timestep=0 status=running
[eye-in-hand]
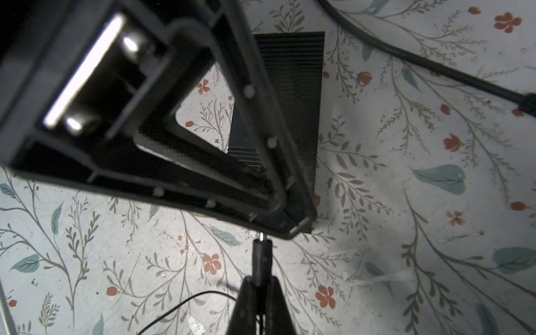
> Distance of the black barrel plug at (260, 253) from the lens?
The depth is 8.8 cm.
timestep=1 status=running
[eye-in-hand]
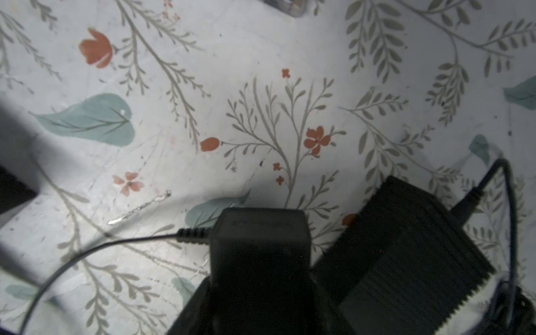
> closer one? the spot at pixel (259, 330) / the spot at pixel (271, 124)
The spot at pixel (259, 330) is closest.
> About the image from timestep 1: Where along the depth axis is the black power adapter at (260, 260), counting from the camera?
7.4 cm or so.
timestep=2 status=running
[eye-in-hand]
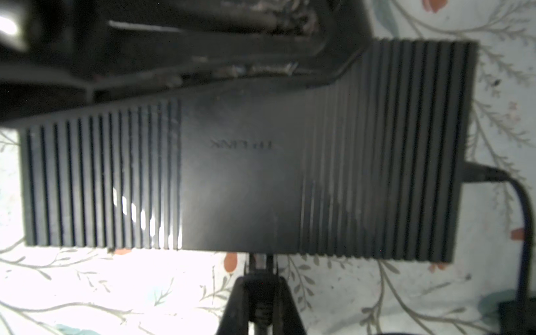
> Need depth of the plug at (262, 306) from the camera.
I'd estimate 8.1 cm.
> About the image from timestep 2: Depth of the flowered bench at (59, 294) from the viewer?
The depth is 10.1 cm.
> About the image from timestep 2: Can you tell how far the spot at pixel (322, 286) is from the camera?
Somewhere near 10.4 cm.
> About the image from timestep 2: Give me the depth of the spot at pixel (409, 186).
Roughly 7.1 cm from the viewpoint.
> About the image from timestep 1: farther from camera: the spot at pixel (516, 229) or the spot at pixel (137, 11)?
My answer is the spot at pixel (516, 229).
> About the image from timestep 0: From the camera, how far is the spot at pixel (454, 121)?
I'd say 16.7 cm.
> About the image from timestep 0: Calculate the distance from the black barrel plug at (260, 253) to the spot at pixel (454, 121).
About 17.3 cm apart.
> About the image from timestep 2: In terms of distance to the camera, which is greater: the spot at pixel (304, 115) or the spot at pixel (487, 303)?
The spot at pixel (487, 303).
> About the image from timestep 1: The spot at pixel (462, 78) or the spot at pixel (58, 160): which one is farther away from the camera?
My answer is the spot at pixel (462, 78).
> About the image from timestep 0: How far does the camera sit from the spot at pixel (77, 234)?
Around 20.3 cm.
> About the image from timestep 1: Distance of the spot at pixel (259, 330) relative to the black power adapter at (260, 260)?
The distance is about 2.6 cm.
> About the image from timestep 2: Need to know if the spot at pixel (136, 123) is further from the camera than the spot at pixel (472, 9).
no
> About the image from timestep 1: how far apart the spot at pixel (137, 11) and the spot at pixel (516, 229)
approx 23.5 cm
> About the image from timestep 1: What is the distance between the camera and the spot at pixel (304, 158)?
Approximately 11.0 cm.
